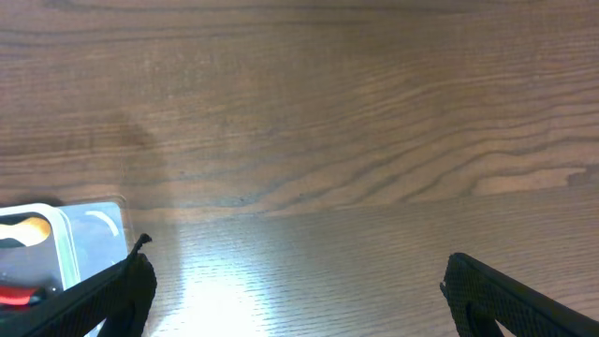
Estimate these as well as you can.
The depth of the spot at pixel (x=406, y=132) is 31.7 centimeters.
Behind the spot at pixel (x=515, y=294), at a greater camera distance, sits the spot at pixel (x=150, y=300), by 2.7 centimeters.
In camera coordinates, the spot at pixel (x=169, y=236) has a depth of 31.8 centimeters.
